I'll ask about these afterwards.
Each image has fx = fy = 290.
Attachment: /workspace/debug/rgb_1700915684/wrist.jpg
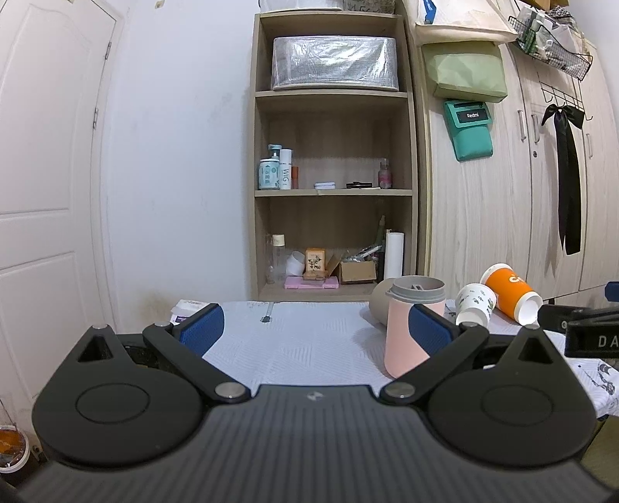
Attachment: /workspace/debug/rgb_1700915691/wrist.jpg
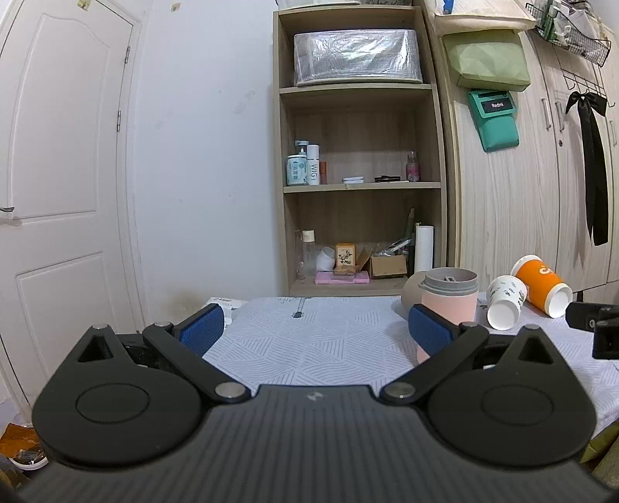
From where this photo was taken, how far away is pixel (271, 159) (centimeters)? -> 113.2 cm
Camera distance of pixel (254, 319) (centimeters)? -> 43.6 cm
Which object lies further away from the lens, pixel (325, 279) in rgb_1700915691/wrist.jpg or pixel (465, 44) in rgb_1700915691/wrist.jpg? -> Pixel (325, 279) in rgb_1700915691/wrist.jpg
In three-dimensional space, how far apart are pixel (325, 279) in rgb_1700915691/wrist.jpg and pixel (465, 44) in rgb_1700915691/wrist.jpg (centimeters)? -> 81.5 cm
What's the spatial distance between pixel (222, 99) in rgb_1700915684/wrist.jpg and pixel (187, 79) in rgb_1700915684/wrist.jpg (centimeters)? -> 21.9 cm
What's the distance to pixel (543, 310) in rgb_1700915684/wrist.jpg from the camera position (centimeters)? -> 14.8 cm
